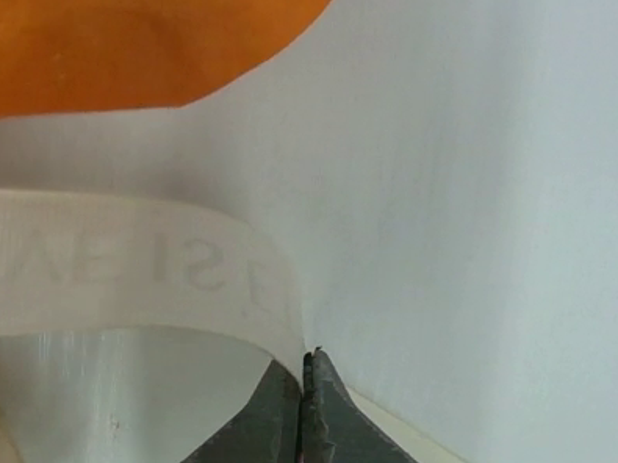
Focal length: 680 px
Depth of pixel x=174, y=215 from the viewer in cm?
approximately 14.3 cm
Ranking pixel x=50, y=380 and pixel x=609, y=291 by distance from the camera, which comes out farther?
pixel x=609, y=291
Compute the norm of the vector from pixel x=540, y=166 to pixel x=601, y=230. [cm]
approximately 3.0 cm
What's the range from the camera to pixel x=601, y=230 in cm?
approximately 19.5 cm
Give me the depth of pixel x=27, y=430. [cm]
approximately 13.5 cm
